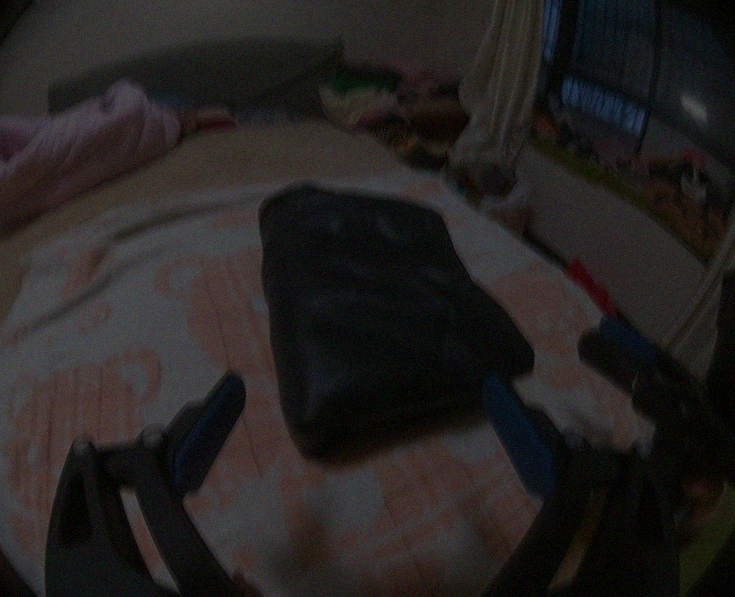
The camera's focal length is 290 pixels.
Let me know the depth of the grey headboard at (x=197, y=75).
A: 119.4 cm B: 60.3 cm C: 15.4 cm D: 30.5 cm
A
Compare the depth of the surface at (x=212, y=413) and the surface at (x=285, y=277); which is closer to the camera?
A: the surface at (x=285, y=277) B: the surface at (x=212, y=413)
B
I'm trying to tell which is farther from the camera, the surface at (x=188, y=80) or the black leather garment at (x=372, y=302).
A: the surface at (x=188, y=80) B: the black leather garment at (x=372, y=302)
A
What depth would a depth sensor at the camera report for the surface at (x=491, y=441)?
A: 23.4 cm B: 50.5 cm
A
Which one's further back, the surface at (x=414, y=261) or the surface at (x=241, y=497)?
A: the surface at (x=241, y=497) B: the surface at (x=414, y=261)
B
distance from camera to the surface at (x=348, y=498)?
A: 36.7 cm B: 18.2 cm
B
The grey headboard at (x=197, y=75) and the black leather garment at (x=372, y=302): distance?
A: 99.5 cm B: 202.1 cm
B
